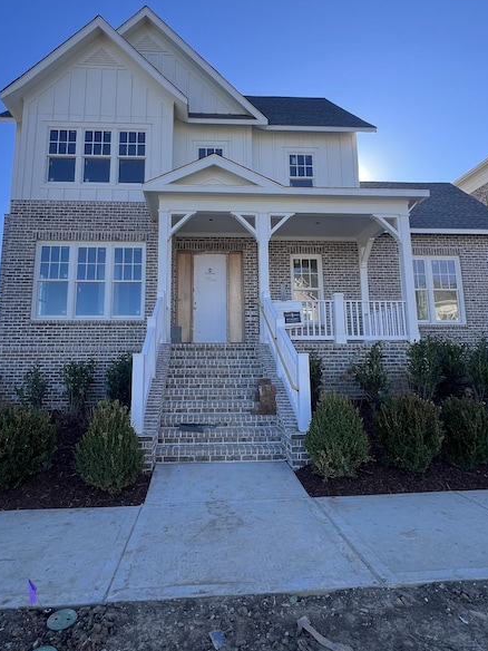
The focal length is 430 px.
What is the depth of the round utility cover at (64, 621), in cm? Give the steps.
Opposite edges: (46, 624), (77, 615)
True size ≈ 21.7 cm
Size in the image = √((77 − 46)² + (624 − 615)²) = 32 px
Depth = focal length × true size ÷ size in the image = 430 × 21.7 ÷ 32 = 291.6 cm
